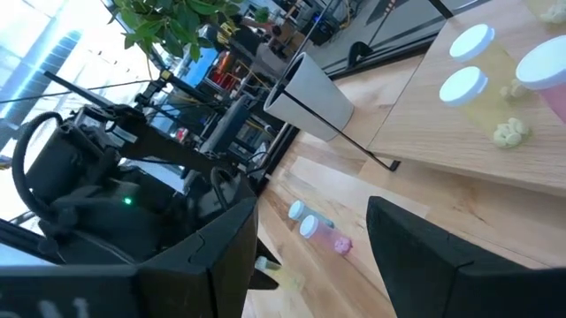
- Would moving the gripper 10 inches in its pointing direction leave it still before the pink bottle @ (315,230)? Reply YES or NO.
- NO.
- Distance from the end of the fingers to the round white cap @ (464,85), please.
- 5.5 inches.
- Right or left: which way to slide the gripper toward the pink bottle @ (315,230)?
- Right.
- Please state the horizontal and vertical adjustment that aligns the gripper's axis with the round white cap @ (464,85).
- Right: 4.0 inches and up: 1.5 inches.
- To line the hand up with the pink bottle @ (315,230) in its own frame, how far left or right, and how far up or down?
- Right: 0.8 inches and down: 5.3 inches.
